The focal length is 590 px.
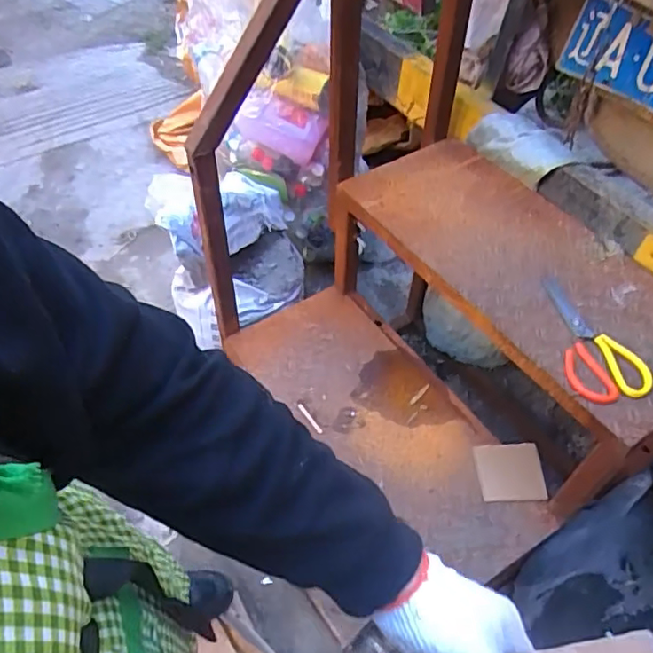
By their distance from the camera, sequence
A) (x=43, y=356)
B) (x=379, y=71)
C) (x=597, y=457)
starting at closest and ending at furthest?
(x=43, y=356), (x=597, y=457), (x=379, y=71)

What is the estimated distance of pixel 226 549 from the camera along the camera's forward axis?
0.381 metres

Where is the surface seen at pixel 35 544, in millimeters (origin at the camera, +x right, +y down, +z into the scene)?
(-117, 87, 226)

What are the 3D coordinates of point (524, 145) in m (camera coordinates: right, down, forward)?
(0.379, -0.350, 1.170)

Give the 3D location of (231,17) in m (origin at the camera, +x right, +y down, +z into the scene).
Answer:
(-0.233, -0.741, 1.405)

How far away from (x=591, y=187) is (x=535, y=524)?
2.045ft

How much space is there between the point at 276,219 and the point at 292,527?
3.822 ft

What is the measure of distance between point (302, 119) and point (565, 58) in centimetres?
58.0

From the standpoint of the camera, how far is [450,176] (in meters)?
1.212

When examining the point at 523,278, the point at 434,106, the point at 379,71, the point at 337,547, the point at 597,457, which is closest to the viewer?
the point at 337,547

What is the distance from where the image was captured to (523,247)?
1088 millimetres

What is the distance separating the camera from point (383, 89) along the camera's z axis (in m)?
1.553

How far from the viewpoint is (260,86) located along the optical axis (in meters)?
1.402

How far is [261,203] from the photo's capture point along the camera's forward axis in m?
1.416

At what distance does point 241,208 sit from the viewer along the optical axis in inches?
55.00

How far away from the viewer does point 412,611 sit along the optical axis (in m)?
0.392

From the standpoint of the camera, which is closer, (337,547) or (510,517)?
(337,547)

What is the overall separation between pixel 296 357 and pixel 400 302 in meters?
0.727

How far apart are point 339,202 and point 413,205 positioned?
0.508ft

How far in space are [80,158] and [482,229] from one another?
1989mm

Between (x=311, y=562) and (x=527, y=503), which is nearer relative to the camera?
(x=311, y=562)

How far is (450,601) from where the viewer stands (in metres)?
0.401

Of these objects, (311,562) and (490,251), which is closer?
(311,562)
